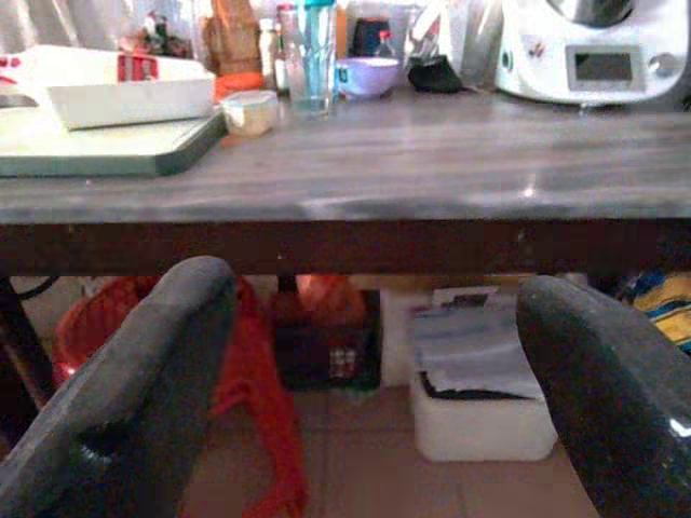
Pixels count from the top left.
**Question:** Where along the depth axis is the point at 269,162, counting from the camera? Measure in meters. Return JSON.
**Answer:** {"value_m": 0.464}

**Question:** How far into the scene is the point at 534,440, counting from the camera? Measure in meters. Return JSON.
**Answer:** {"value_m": 0.885}

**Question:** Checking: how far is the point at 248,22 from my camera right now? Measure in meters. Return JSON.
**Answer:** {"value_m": 0.823}

